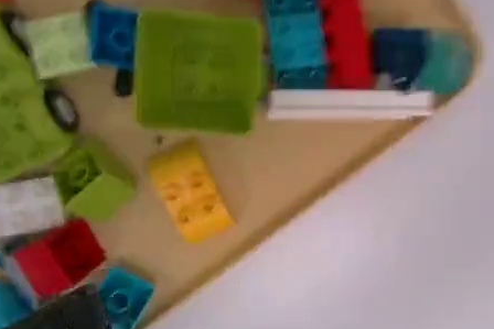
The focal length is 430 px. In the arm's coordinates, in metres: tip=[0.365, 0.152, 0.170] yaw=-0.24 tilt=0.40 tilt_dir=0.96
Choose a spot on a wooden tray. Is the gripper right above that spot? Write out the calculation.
Wooden tray: pixel (281, 171)
Going straight down, the gripper lands at: (269, 177)
Gap right in the picture ≈ 0.008 m
Gap up in the picture ≈ 0.004 m
Picture right, in the arm's axes = (cos(yaw), sin(yaw)) = (cos(-0.24), sin(-0.24)) = (0.971, -0.238)
Picture up, in the arm's axes = (-sin(yaw), cos(yaw)) = (0.238, 0.971)
Move = gap right × picture right + gap up × picture up = 0.008 × (0.971, -0.238) + 0.004 × (0.238, 0.971) = (0.009, 0.002) m
New position = tip + move = (0.365, 0.152) + (0.009, 0.002) = (0.374, 0.154) m
Length of the move = √(0.009² + 0.002²) = 0.009 m
Lined up (within 0.02 m)? 0.009 < 0.02, so yes
